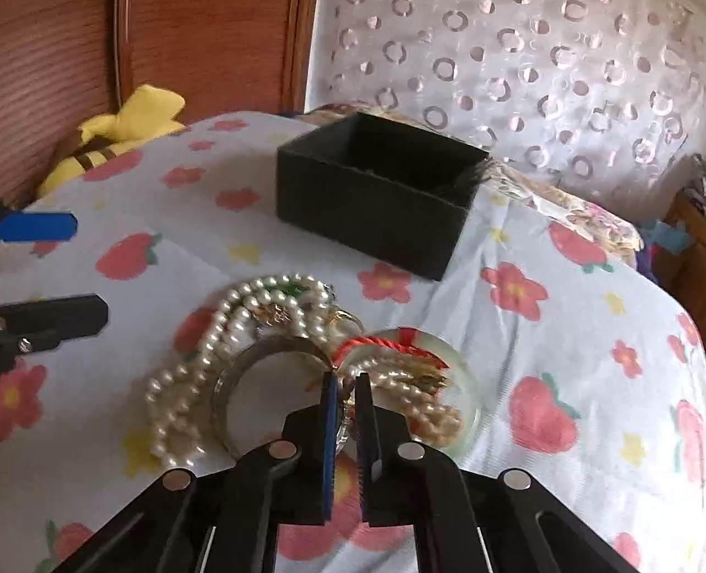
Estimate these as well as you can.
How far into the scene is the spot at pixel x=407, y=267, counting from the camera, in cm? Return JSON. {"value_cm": 21.8}
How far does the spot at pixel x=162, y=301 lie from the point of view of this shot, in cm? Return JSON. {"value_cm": 17.4}
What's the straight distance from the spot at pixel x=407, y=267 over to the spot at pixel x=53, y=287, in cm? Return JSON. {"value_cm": 24.7}
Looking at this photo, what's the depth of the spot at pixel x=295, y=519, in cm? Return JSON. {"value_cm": 6.1}
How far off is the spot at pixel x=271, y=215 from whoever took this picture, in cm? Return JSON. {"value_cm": 24.7}
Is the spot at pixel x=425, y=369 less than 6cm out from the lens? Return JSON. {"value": false}
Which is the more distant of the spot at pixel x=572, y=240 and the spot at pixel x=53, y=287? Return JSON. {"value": "spot at pixel x=572, y=240"}
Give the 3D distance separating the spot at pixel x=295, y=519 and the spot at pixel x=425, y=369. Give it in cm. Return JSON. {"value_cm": 10.3}
